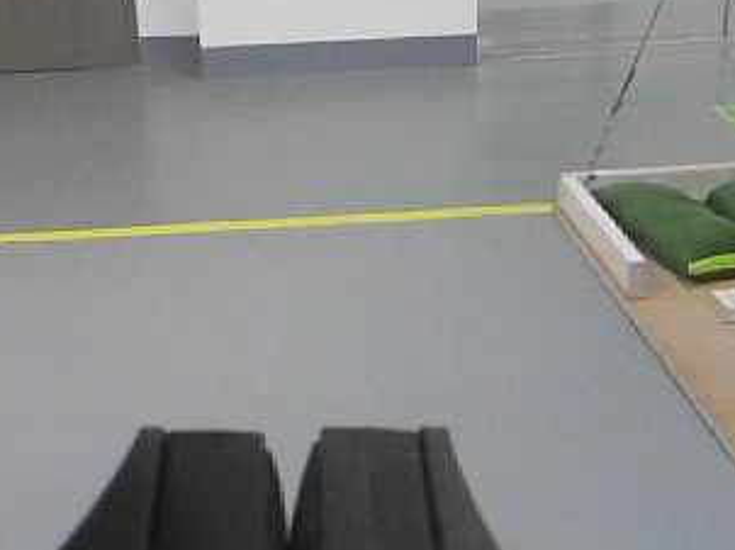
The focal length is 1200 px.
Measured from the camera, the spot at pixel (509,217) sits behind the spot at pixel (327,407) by 0.79m.
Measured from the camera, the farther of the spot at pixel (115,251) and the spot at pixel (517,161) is the spot at pixel (517,161).
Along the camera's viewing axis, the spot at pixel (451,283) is 2.47m out.
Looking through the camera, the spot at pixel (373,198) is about 2.95m away.
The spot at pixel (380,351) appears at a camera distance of 2.20m.
